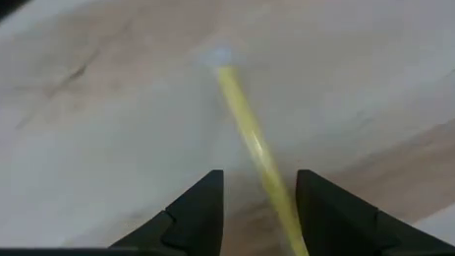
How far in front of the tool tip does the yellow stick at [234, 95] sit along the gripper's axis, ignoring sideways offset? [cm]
1.8
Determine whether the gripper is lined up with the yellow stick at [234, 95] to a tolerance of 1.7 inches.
yes
